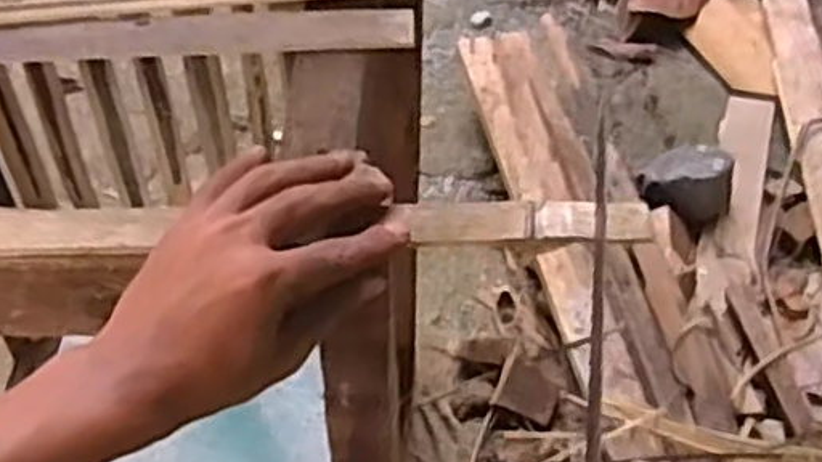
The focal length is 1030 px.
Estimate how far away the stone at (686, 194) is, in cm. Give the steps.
Opposite edges: (635, 183), (732, 183)
Physical span ≈ 11.4 cm
Span in the image = 732 - 635 = 97 px
Depth = focal length × physical span / span in the image = 1030 × 11.4 / 97 = 121.1 cm
